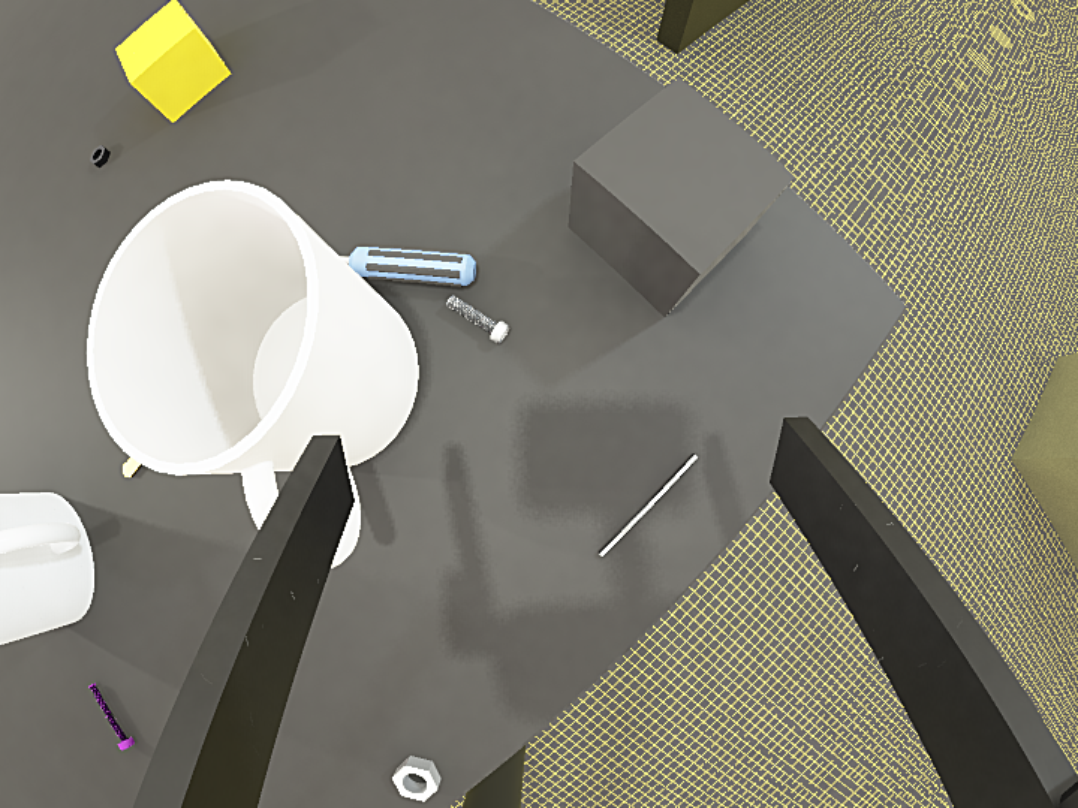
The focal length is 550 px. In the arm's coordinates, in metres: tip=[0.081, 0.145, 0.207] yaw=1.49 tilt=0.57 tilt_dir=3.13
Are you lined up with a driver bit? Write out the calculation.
Driver bit: pixel (649, 505)
Going straight down, the gripper lands at: (558, 458)
Offset right in the image ≈ 0.038 m
Offset up in the image ≈ -0.021 m
Image right, in the arm's axes = (cos(yaw), sin(yaw)) = (cos(1.49), sin(1.49)) = (0.081, 0.997)
Image up, in the arm's axes = (-sin(yaw), cos(yaw)) = (-0.997, 0.081)
Move = offset right × image right + offset up × image up = 0.038 × (0.081, 0.997) + (-0.021) × (-0.997, 0.081) = (0.024, 0.036) m
New position = tip + move = (0.081, 0.145) + (0.024, 0.036) = (0.105, 0.181) m
Length of the move = √(0.024² + 0.036²) = 0.043 m
Lined up (within 0.02 m)? 0.043 ≥ 0.02, so no
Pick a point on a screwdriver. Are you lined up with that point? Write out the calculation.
Screwdriver: pixel (412, 265)
Going straight down, the gripper lands at: (558, 458)
Offset right in the image ≈ -0.060 m
Offset up in the image ≈ 0.086 m
Image right, in the arm's axes = (cos(yaw), sin(yaw)) = (cos(1.49), sin(1.49)) = (0.081, 0.997)
Image up, in the arm's axes = (-sin(yaw), cos(yaw)) = (-0.997, 0.081)
Move = offset right × image right + offset up × image up = -0.060 × (0.081, 0.997) + 0.086 × (-0.997, 0.081) = (-0.091, -0.053) m
New position = tip + move = (0.081, 0.145) + (-0.091, -0.053) = (-0.010, 0.092) m
Length of the move = √((-0.091)² + (-0.053)²) = 0.105 m
Lined up (within 0.02 m)? 0.105 ≥ 0.02, so no
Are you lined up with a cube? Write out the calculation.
Cube: pixel (671, 193)
Going straight down, the gripper lands at: (558, 458)
Offset right in the image ≈ 0.044 m
Offset up in the image ≈ 0.092 m
Image right, in the arm's axes = (cos(yaw), sin(yaw)) = (cos(1.49), sin(1.49)) = (0.081, 0.997)
Image up, in the arm's axes = (-sin(yaw), cos(yaw)) = (-0.997, 0.081)
Move = offset right × image right + offset up × image up = 0.044 × (0.081, 0.997) + 0.092 × (-0.997, 0.081) = (-0.088, 0.051) m
New position = tip + move = (0.081, 0.145) + (-0.088, 0.051) = (-0.007, 0.196) m
Length of the move = √((-0.088)² + 0.051²) = 0.102 m
Lined up (within 0.02 m)? 0.102 ≥ 0.02, so no
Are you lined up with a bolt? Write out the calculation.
Bolt: pixel (479, 319)
Going straight down, the gripper lands at: (558, 458)
Offset right in the image ≈ -0.031 m
Offset up in the image ≈ 0.062 m
Image right, in the arm's axes = (cos(yaw), sin(yaw)) = (cos(1.49), sin(1.49)) = (0.081, 0.997)
Image up, in the arm's axes = (-sin(yaw), cos(yaw)) = (-0.997, 0.081)
Move = offset right × image right + offset up × image up = -0.031 × (0.081, 0.997) + 0.062 × (-0.997, 0.081) = (-0.064, -0.026) m
New position = tip + move = (0.081, 0.145) + (-0.064, -0.026) = (0.017, 0.119) m
Length of the move = √((-0.064)² + (-0.026)²) = 0.069 m
Lined up (within 0.02 m)? 0.069 ≥ 0.02, so no
